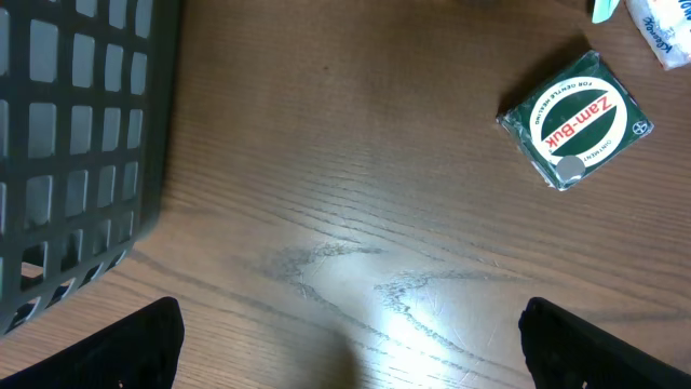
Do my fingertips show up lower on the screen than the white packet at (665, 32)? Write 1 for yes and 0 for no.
1
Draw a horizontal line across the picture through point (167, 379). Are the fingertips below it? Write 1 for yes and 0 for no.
0
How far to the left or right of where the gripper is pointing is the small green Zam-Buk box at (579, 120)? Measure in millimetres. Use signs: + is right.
143
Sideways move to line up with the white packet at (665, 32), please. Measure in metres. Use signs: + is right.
0.182
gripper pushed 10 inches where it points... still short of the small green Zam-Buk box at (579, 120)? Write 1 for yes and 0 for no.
0
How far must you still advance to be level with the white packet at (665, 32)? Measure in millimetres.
150
